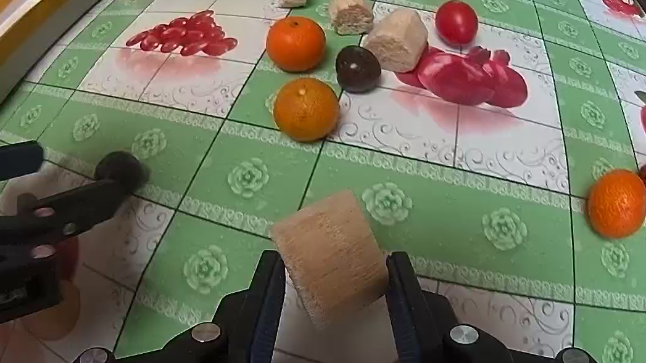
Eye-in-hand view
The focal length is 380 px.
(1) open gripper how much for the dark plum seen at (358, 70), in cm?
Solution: 2.5 cm
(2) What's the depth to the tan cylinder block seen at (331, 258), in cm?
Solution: 9.9 cm
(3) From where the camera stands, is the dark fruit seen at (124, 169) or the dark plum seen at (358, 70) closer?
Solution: the dark fruit
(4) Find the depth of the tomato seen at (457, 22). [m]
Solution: 0.220 m
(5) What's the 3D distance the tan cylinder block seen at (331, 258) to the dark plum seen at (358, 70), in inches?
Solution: 5.0 in
